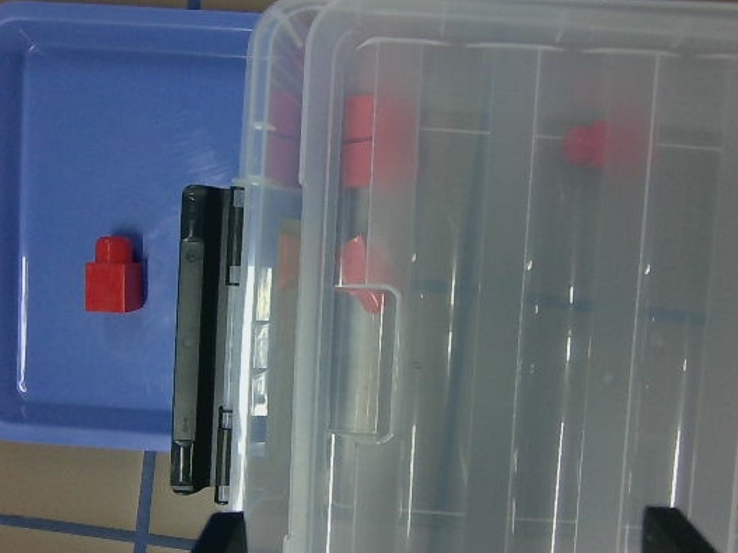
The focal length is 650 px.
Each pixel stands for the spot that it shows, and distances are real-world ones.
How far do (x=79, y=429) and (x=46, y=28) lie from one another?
0.300 metres

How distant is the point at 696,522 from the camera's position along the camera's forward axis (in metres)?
0.279

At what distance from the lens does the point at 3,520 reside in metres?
0.530

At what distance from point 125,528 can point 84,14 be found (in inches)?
15.58

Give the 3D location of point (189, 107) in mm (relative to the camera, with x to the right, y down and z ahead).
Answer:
(-136, -129, 501)

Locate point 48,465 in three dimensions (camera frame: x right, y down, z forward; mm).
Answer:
(-256, 151, 525)

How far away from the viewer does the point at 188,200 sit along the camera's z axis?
354 mm

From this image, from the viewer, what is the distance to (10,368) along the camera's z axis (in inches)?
20.31

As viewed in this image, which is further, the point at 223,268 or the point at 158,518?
the point at 158,518

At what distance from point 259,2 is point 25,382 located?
34.8 cm

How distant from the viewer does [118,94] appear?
504mm

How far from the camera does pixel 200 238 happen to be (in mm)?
354

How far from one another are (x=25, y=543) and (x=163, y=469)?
0.428ft

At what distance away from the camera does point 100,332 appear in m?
0.516

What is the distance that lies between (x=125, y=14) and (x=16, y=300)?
0.233 m

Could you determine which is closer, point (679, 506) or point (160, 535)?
point (679, 506)

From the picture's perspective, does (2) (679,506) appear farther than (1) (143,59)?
No

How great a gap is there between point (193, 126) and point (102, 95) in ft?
0.240

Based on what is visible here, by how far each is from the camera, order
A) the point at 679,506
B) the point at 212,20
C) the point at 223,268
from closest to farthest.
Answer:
1. the point at 679,506
2. the point at 223,268
3. the point at 212,20

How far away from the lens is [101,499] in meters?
0.524

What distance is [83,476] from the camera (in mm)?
523

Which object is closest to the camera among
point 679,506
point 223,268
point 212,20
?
point 679,506

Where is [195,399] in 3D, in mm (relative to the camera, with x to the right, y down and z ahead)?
(-95, 68, 359)
